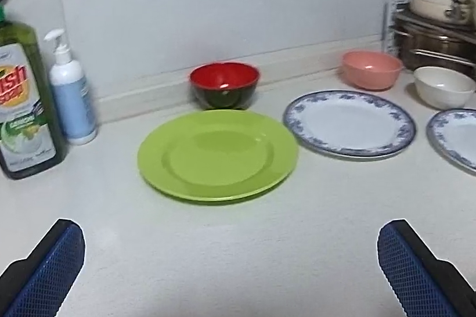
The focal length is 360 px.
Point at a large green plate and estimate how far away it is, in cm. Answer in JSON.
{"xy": [207, 157], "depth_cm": 49.7}
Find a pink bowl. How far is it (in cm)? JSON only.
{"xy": [362, 75], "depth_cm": 65.6}
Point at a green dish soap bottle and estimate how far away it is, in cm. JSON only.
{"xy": [4, 62], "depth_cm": 39.0}
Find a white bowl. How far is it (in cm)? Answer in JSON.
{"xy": [449, 94], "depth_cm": 55.2}
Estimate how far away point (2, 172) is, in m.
0.48
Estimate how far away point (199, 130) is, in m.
0.55
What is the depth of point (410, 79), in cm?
73.0
